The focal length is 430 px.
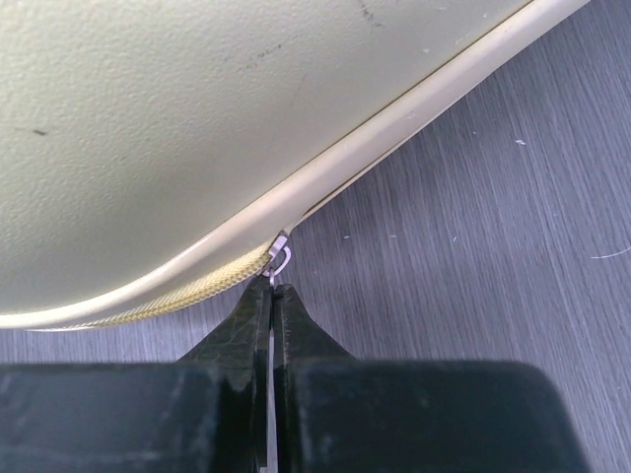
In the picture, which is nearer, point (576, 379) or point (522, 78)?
point (576, 379)

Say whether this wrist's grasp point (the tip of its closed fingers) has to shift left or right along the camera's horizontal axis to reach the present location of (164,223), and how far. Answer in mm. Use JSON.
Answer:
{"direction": "left", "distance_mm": 17}

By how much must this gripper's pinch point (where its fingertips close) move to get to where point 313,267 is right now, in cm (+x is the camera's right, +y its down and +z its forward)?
(1.3, -0.2, 9.9)

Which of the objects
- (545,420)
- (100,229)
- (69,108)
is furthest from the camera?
(100,229)

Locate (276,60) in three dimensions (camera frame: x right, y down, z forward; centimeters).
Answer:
(-0.7, -3.0, 7.1)

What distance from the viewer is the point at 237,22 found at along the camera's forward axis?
63 mm

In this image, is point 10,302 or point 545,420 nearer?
point 545,420

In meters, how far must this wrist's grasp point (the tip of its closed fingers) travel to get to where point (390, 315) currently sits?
0.12

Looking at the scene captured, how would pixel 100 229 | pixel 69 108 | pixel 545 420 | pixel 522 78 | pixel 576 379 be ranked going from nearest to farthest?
1. pixel 545 420
2. pixel 69 108
3. pixel 100 229
4. pixel 576 379
5. pixel 522 78

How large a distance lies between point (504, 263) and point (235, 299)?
6.19 inches

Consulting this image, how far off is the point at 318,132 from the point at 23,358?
0.760ft

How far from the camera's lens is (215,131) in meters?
0.08

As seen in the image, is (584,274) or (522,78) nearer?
(584,274)

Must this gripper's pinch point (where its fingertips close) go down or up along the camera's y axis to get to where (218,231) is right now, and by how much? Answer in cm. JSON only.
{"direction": "up", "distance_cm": 2.1}

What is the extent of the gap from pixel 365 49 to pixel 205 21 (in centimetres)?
3.1

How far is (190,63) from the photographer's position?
65 millimetres

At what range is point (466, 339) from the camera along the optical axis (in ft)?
0.80

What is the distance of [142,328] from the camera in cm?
23.3

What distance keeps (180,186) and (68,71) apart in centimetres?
2.9

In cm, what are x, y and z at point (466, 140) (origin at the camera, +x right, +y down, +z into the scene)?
(9.2, -5.9, 27.0)

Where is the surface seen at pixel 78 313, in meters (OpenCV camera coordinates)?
(-0.059, 0.019, 0.102)

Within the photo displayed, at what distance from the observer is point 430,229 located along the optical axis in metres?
0.26

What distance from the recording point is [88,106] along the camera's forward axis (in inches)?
2.45

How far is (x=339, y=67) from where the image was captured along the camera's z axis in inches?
3.12

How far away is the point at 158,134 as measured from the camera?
0.233 ft

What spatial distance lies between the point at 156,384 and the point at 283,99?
6.0 centimetres
